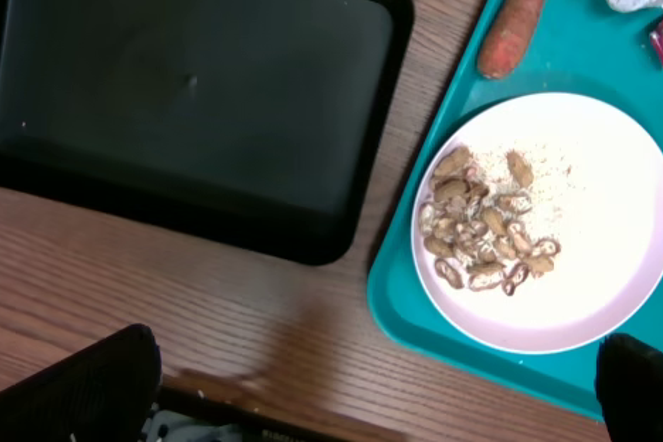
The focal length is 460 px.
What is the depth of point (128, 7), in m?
0.298
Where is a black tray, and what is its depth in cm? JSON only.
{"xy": [166, 64], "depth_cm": 30.6}
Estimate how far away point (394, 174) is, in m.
0.328
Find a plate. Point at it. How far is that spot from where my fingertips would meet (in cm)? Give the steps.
Where the fingertips would meet: pixel (374, 351), depth: about 9.5 cm
Plate: pixel (602, 193), depth: about 32.8 cm
Ahead = object depth - fingertip depth = 32.8 - 9.5 = 23.3 cm
Right of the fingertips: about 16.1 cm
Down from the fingertips: about -3.1 cm
Straight-line distance = sqrt(ahead^2 + right^2 + down^2) = sqrt(23.3^2 + 16.1^2 + (-3.1)^2) = 28.5 cm
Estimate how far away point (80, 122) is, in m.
0.310
